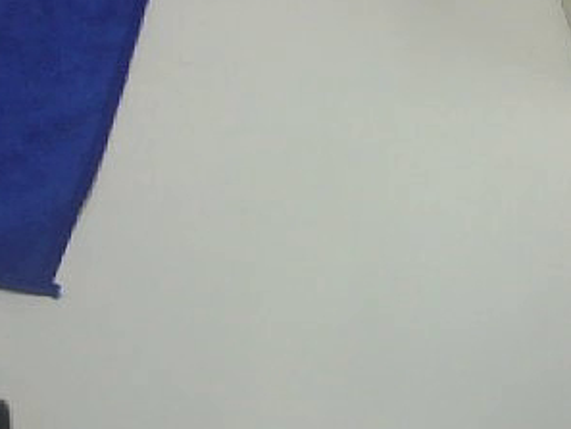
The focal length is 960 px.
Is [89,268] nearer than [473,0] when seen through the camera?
Yes

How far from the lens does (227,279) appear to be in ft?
1.200

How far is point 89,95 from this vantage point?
16.16 inches

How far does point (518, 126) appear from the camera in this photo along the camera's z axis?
41.1 centimetres

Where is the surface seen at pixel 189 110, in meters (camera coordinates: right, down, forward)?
(-0.041, -0.044, 0.408)

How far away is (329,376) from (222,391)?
39 millimetres

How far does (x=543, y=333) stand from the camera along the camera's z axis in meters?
0.357

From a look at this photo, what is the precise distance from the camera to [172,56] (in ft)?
1.388

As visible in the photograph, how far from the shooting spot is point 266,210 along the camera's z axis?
0.383 m

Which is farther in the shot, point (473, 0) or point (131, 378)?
point (473, 0)

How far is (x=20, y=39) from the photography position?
424mm

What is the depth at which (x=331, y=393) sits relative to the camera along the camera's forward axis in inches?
13.47

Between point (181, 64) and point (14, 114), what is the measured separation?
7.3 cm

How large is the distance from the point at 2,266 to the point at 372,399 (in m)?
0.146

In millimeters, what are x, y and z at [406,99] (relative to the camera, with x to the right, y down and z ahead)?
(53, -50, 416)

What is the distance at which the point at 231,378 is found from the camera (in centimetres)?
34.5

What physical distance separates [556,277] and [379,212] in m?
0.073

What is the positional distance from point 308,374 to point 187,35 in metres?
0.169

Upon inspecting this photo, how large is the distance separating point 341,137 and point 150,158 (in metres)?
0.079

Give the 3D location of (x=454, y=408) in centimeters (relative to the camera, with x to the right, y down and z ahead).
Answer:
(6.0, 6.9, 34.1)
